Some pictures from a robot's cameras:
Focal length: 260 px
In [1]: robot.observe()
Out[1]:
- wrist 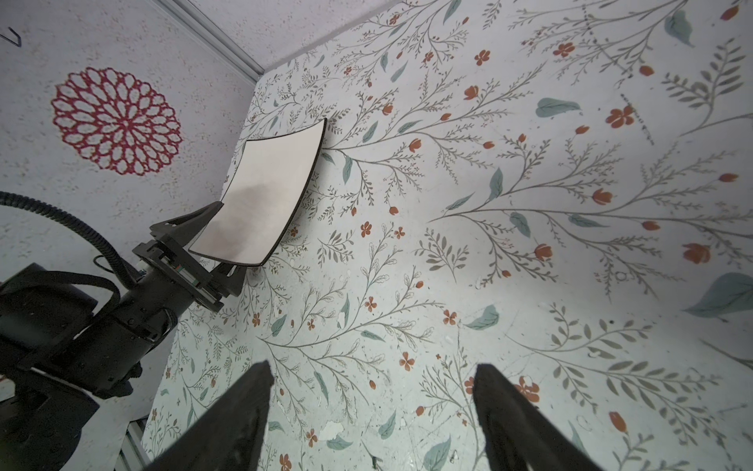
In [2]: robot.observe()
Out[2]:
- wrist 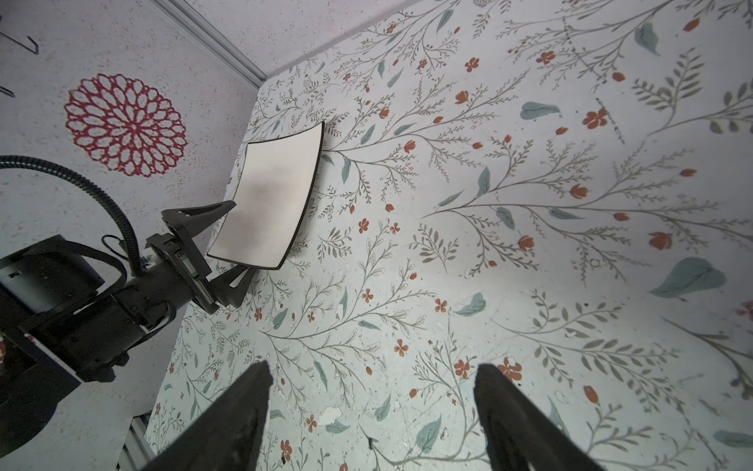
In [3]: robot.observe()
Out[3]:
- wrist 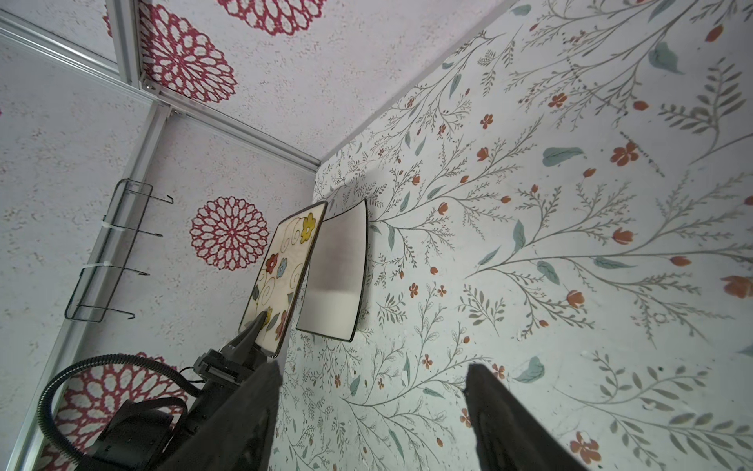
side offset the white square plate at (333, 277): 70 millimeters left
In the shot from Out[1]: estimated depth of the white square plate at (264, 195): 423 millimeters
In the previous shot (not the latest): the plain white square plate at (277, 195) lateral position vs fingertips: 154 millimeters left
